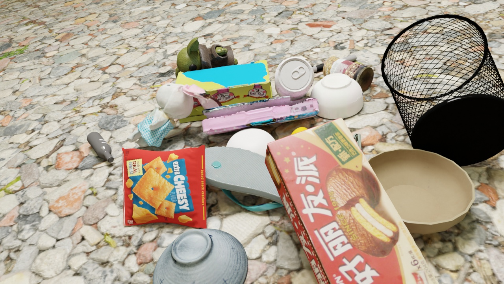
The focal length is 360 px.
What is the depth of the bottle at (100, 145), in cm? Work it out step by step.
Edge pixels: (90, 132), (112, 162)
True size ≈ 7.7 cm
Size in pixels = sqrt((112 - 90)^2 + (162 - 132)^2) = 37 px
Distance from the camera = focal length * true size / size in pixels = 360 * 7.7 / 37 = 74.9 cm
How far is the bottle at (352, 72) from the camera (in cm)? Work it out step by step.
Edge pixels: (325, 62), (371, 81)
True size ≈ 11.7 cm
Size in pixels = sqrt((371 - 325)^2 + (81 - 62)^2) = 50 px
Distance from the camera = focal length * true size / size in pixels = 360 * 11.7 / 50 = 84.2 cm
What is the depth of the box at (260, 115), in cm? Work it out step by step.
Edge pixels: (202, 123), (317, 102)
True size ≈ 23.8 cm
Size in pixels = sqrt((317 - 202)^2 + (123 - 102)^2) = 117 px
Distance from the camera = focal length * true size / size in pixels = 360 * 23.8 / 117 = 73.2 cm
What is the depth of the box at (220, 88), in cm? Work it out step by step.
Edge pixels: (175, 82), (268, 69)
True size ≈ 21.7 cm
Size in pixels = sqrt((268 - 175)^2 + (82 - 69)^2) = 94 px
Distance from the camera = focal length * true size / size in pixels = 360 * 21.7 / 94 = 83.1 cm
